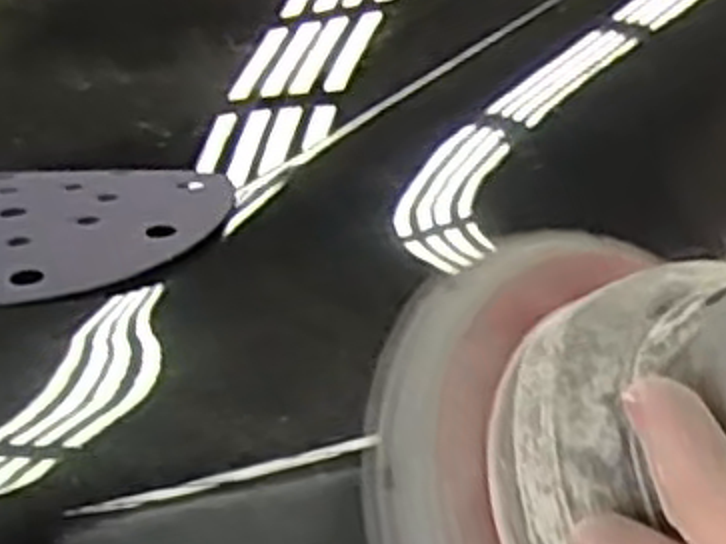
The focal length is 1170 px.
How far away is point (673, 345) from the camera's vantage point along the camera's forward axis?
0.796ft

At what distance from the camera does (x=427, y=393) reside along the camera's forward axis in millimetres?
274

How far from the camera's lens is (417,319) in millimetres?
288

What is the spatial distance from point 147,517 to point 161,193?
0.571ft

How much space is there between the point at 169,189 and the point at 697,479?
0.245m

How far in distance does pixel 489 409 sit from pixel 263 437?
5.6 centimetres

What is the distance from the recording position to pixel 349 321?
1.112ft

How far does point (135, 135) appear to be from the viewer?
49.7 centimetres

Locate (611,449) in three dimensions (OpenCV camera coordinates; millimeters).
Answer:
(51, 36, 239)

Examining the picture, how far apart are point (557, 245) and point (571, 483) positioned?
3.57 inches

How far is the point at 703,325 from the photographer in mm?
241

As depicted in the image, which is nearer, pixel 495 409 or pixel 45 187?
pixel 495 409

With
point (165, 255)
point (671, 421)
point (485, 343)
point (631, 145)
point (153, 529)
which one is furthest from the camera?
point (631, 145)

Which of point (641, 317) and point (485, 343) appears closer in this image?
point (641, 317)

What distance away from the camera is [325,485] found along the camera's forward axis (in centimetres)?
27.6

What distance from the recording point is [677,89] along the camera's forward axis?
83.8 centimetres

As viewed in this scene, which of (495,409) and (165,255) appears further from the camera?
(165,255)

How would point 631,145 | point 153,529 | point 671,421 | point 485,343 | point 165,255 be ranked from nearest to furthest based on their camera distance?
point 671,421, point 153,529, point 485,343, point 165,255, point 631,145

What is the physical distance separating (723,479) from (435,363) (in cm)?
8.4

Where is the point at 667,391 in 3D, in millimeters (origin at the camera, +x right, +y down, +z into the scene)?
(58, 23, 222)

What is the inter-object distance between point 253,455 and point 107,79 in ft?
0.992

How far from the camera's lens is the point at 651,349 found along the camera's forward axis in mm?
247

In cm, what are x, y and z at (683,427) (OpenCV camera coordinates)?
(6.0, 2.9, 21.8)
